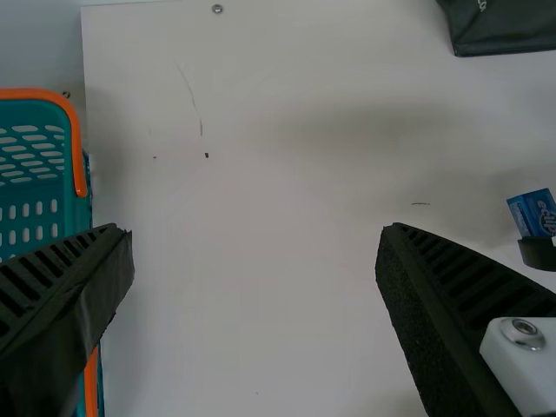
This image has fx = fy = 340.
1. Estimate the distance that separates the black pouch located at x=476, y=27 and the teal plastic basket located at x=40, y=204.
Estimated: 64.9 cm.
